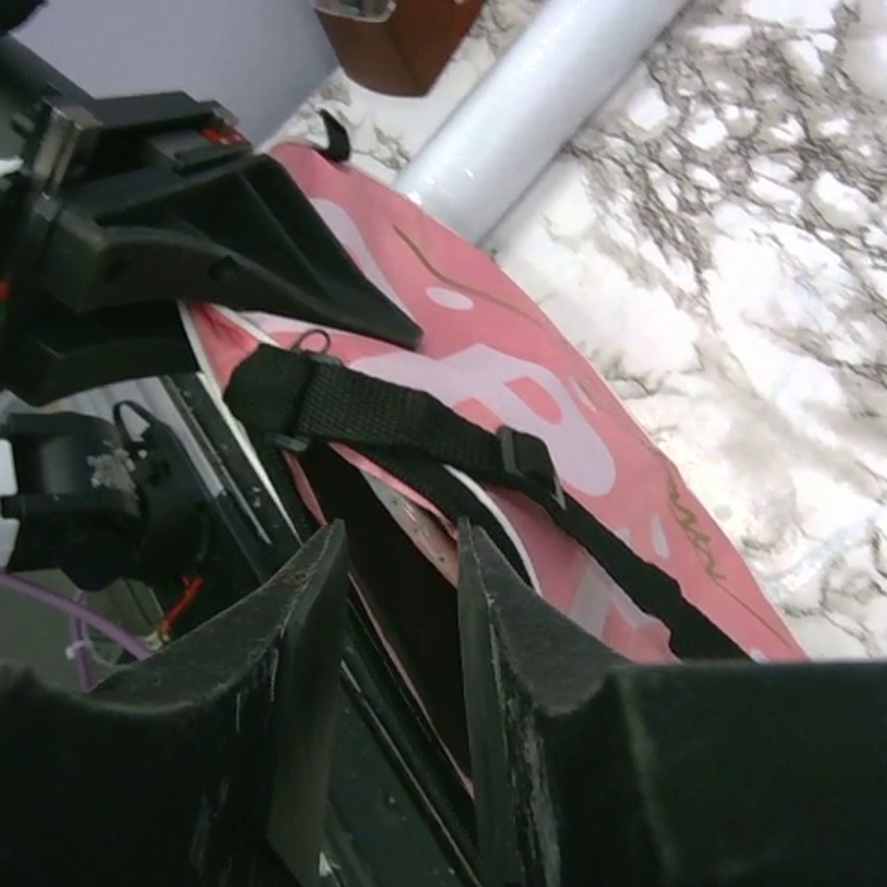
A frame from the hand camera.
A crop window starts centred on the image; to move it farther from the white tube, should it slide left or right?
=> left
If x were measured rightward from the left edge, which of the white tube and the image centre would have the higher x, the centre or the object?
=> the object
